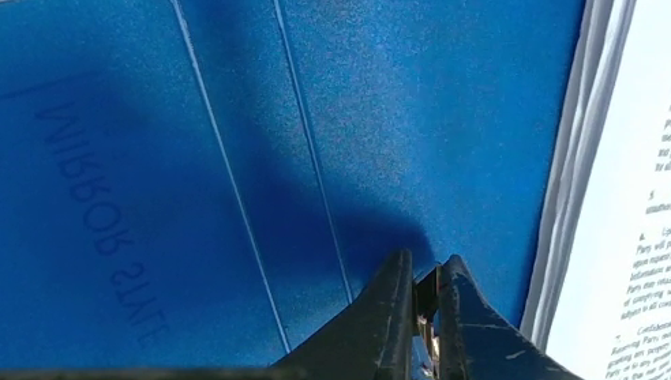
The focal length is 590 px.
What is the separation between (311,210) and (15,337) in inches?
2.48

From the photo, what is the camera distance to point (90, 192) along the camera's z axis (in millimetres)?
119

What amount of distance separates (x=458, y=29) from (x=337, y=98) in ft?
0.106

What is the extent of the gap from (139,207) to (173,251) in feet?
0.039

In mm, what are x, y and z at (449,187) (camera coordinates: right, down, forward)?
(29, -1, 146)

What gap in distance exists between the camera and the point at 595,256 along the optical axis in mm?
160

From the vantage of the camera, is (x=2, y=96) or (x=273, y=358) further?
(x=273, y=358)

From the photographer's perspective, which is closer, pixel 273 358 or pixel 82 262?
pixel 82 262

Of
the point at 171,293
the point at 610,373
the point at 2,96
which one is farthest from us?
the point at 610,373

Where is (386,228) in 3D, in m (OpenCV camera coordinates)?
(0.013, 0.009, 0.144)

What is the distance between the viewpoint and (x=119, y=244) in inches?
4.90

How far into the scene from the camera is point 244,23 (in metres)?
0.118

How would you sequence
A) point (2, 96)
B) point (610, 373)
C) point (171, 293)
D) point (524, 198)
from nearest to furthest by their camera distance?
1. point (2, 96)
2. point (171, 293)
3. point (524, 198)
4. point (610, 373)

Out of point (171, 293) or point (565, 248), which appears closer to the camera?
point (171, 293)

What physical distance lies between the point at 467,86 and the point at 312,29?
40 mm

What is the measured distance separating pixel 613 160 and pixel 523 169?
2.5 centimetres

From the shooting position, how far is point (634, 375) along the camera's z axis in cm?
18.9

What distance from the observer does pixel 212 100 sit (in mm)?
120

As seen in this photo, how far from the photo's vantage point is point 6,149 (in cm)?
11.2

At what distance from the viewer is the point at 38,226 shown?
11.8 cm

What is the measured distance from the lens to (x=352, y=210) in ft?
0.457

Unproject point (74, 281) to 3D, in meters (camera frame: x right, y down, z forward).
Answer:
(-0.051, 0.018, 0.124)

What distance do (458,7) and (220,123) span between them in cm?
5.8
